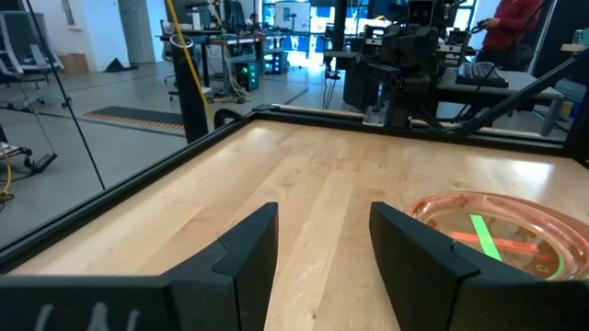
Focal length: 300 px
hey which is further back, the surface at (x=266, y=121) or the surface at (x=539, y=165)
The surface at (x=266, y=121).

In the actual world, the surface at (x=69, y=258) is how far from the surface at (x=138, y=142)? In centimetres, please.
308.8 centimeters.

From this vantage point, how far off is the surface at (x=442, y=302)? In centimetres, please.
6.2 centimeters.

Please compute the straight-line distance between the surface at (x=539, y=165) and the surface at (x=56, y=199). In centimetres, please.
266.0 centimeters.

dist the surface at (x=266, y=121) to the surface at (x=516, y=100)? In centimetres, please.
56.9 centimeters.

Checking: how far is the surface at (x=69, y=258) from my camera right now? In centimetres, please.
31.2 centimeters.

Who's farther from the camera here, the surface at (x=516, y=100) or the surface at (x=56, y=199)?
The surface at (x=56, y=199).

